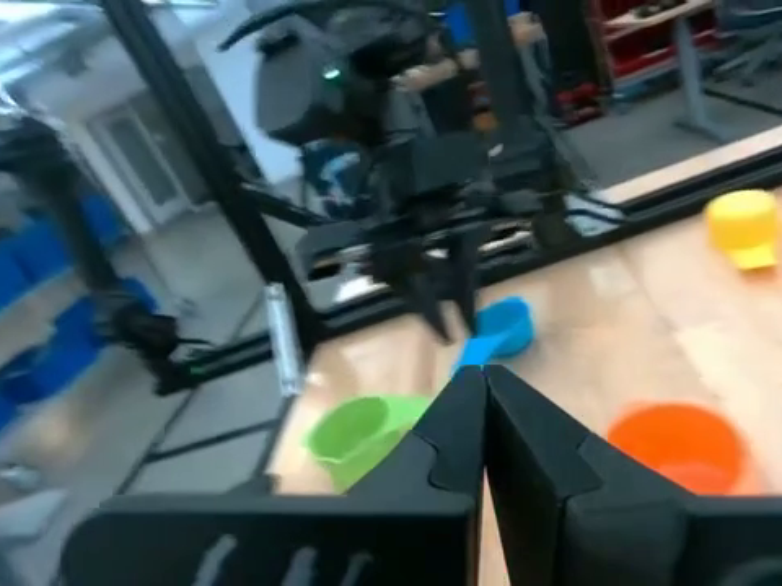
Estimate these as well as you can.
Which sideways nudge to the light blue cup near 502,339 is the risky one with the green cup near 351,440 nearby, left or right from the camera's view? left
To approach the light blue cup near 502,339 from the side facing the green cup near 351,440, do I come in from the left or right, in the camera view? left
